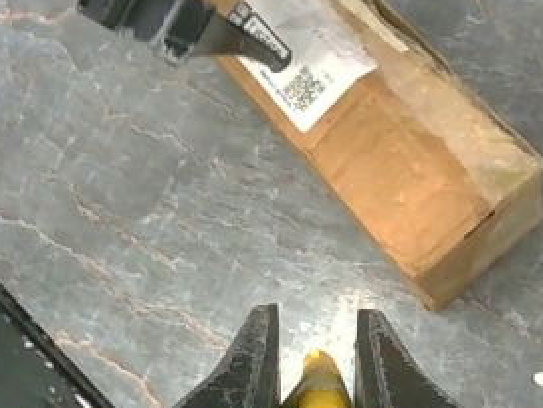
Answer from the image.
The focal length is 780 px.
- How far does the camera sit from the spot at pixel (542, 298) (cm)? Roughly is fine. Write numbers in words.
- Thirty-six centimetres.
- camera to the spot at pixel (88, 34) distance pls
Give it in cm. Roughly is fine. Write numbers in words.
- Fifty centimetres.
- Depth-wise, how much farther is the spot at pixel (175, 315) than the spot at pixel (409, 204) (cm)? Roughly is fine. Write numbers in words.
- Ten centimetres.
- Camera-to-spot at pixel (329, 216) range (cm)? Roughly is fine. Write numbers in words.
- Forty-one centimetres.
